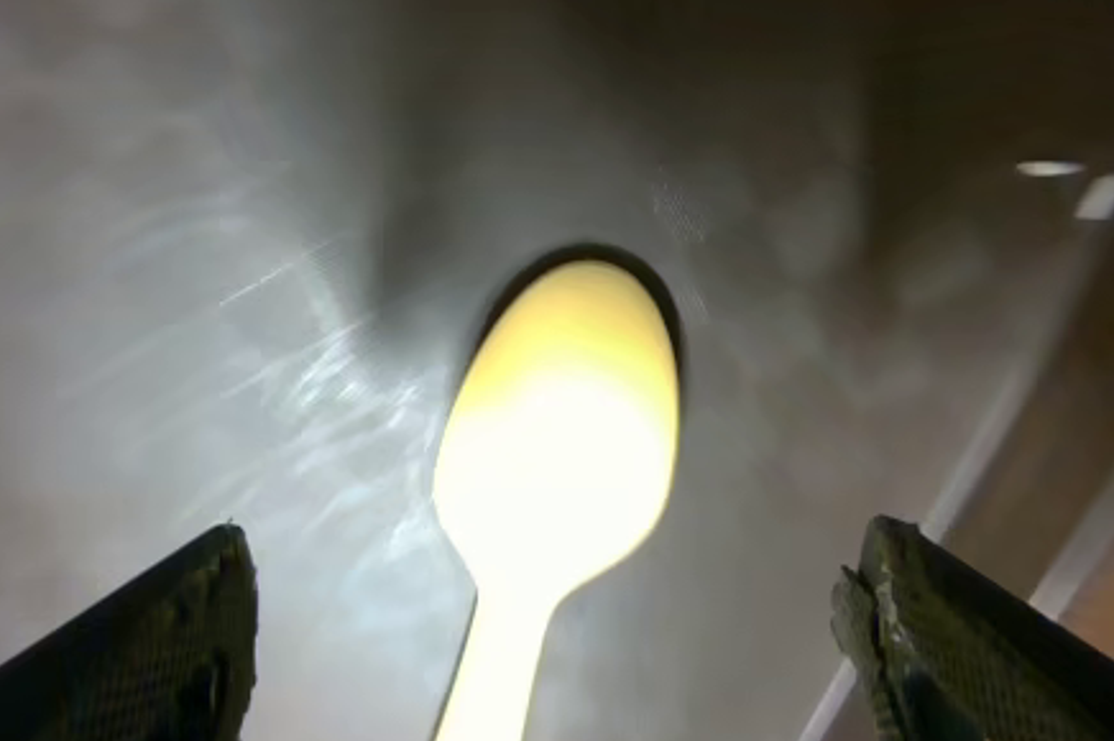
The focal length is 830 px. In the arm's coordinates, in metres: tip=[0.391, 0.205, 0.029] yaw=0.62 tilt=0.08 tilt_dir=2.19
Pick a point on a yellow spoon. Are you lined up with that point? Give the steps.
Yellow spoon: pixel (560, 430)
Going straight down, the gripper lands at: (538, 473)
Offset right in the picture ≈ 0.003 m
Offset up in the picture ≈ 0.006 m
Picture right, in the arm's axes = (cos(yaw), sin(yaw)) = (cos(0.62), sin(0.62)) = (0.814, 0.581)
Picture up, in the arm's axes = (-sin(yaw), cos(yaw)) = (-0.581, 0.814)
Move = offset right × picture right + offset up × picture up = 0.003 × (0.814, 0.581) + 0.006 × (-0.581, 0.814) = (-0.001, 0.007) m
New position = tip + move = (0.391, 0.205) + (-0.001, 0.007) = (0.390, 0.212) m
Distance to move = √((-0.001)² + 0.007²) = 0.007 m
Lined up (within 0.02 m)? 0.007 < 0.02, so yes
